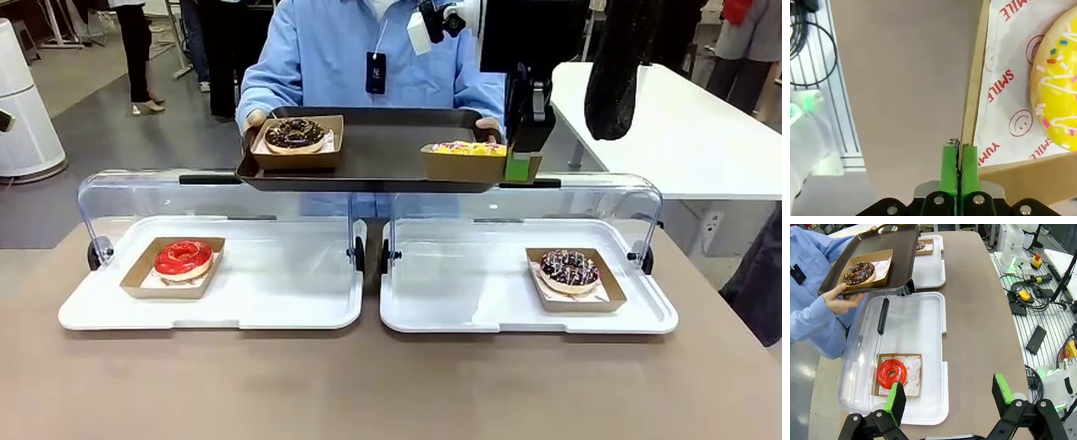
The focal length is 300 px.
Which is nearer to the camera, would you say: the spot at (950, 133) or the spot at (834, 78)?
The spot at (950, 133)
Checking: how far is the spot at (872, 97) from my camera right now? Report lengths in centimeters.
49cm
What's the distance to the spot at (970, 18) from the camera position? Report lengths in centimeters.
42cm
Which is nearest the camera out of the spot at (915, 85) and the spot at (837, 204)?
The spot at (915, 85)
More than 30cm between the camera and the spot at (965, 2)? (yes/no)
Yes
